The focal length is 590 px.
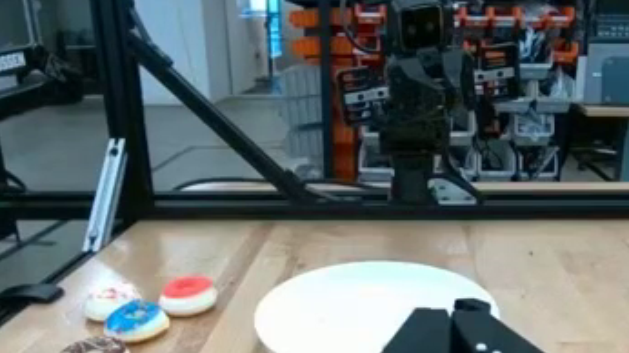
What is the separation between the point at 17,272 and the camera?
2.719 metres

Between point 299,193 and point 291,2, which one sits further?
point 291,2

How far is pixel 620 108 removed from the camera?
6.500 ft

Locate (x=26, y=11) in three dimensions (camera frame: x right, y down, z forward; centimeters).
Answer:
(-203.3, -116.3, 457.1)

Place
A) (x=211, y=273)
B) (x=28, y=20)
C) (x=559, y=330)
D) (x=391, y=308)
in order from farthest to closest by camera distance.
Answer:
(x=28, y=20) > (x=211, y=273) > (x=391, y=308) > (x=559, y=330)

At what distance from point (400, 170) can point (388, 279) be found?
22.6 cm

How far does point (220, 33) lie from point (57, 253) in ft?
8.183

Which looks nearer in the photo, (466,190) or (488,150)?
(466,190)

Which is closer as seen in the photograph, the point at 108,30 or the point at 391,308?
the point at 391,308

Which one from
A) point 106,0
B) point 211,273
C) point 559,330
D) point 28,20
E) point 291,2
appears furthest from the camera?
point 28,20

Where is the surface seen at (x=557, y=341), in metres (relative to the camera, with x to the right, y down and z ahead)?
(0.191, 0.129, 0.432)

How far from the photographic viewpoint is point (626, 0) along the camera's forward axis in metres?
3.455

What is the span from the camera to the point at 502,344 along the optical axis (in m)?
0.077

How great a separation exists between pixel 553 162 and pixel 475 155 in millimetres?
306

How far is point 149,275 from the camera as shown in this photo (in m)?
0.599

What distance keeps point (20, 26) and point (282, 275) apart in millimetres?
4641

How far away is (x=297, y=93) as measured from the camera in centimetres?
266.3

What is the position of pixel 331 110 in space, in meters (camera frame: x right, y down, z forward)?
(0.082, -0.277, 2.521)

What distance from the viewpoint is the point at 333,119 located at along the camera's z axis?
99.30 inches

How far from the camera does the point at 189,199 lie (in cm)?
80.8

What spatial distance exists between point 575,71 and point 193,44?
3434 millimetres

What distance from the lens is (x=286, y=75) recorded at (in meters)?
2.688

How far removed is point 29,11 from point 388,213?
4533mm
